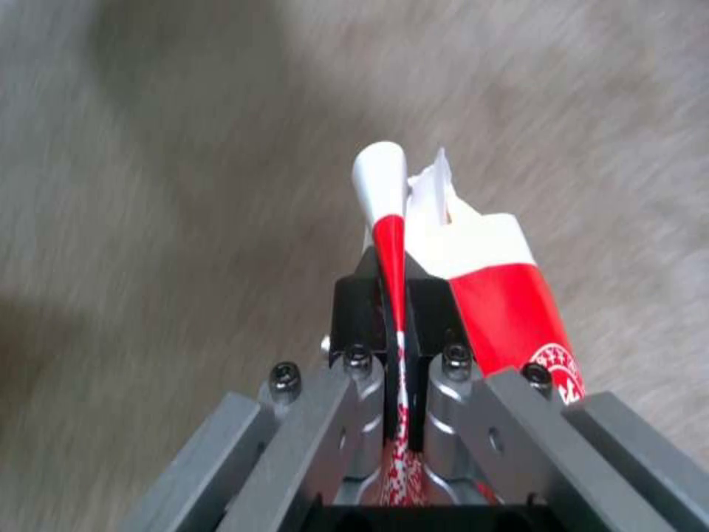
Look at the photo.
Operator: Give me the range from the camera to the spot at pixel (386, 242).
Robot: Approx. 0.129 metres
